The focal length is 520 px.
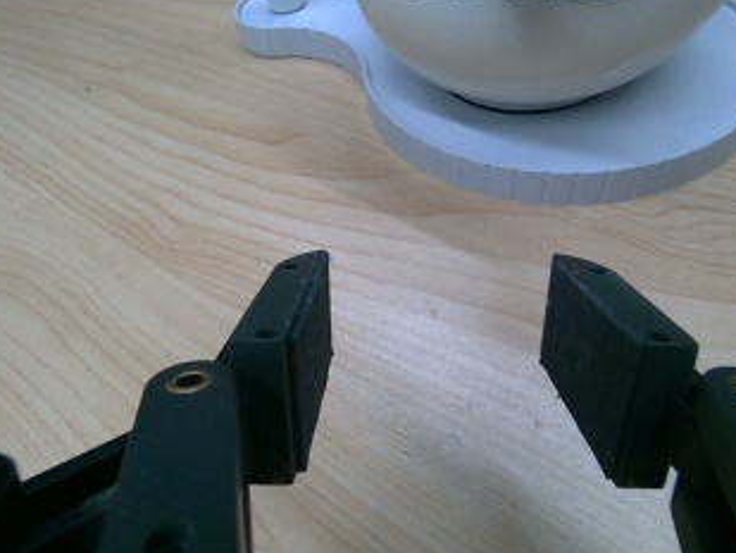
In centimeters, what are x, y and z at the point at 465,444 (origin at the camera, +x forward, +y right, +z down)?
(13.7, 2.6, 4.5)

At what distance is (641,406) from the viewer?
0.073m

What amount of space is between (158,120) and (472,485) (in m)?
0.219

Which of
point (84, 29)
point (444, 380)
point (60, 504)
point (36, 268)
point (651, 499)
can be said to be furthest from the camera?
point (84, 29)

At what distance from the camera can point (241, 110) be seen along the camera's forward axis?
9.78 inches

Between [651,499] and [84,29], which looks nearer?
[651,499]

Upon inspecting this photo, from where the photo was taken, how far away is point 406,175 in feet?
0.670

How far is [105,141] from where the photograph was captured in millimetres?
250

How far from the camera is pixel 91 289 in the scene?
0.193 m

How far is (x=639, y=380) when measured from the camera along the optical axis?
0.235 ft

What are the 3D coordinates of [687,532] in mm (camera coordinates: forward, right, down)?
(66, 42, 34)

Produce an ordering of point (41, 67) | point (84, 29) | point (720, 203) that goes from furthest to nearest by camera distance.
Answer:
point (84, 29) > point (41, 67) > point (720, 203)

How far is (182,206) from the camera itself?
0.700ft

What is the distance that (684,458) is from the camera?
0.070 m

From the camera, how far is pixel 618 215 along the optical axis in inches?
6.93

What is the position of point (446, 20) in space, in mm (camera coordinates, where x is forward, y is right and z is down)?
(151, 23, -75)

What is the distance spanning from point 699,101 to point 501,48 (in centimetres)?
9.1

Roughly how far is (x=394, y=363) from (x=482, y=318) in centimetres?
3.1

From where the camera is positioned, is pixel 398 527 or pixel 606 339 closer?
pixel 606 339

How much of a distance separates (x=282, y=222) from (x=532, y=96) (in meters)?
0.100

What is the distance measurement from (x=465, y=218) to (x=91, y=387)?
136 mm

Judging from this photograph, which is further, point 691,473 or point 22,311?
point 22,311

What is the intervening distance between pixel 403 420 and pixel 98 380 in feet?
0.325
